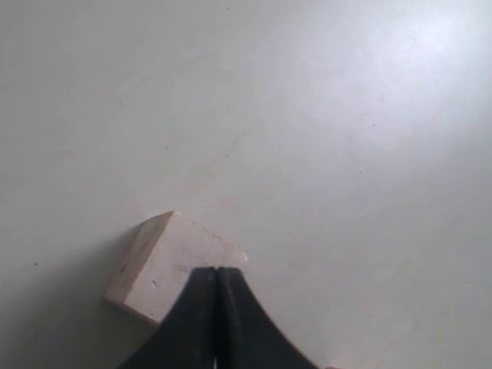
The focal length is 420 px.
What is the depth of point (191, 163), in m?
0.222
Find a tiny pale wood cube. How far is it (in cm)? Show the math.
Position in the image: (168, 261)
Edges: (152, 322), (203, 225)
Size in the image = sqrt((203 - 152)**2 + (322 - 225)**2) = 110 px
True size ~ 4.3 cm
Distance from the camera = focal length * true size / size in the image = 420 * 4.3 / 110 = 16.4 cm
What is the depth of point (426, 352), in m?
0.270
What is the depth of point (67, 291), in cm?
18.1
